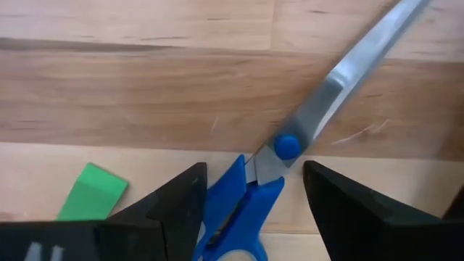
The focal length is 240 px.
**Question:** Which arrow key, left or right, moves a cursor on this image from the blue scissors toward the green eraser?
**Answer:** left

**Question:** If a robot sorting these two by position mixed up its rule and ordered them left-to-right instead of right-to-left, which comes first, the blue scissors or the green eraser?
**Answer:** the green eraser

